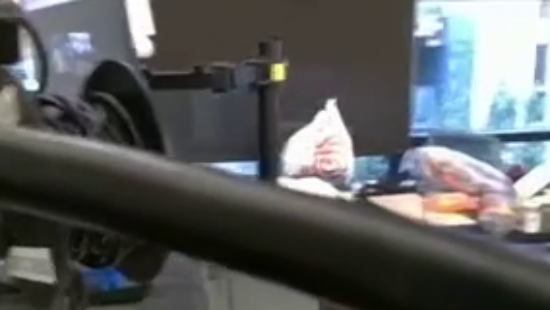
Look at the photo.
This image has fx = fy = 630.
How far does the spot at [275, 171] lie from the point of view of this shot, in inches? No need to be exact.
54 in

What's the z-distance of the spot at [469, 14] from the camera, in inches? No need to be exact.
144 in

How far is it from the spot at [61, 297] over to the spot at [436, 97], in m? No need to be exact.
3.37 m

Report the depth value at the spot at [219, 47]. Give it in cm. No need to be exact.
321 cm

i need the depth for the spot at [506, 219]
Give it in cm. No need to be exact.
214 cm

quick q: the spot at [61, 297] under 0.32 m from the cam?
Nope

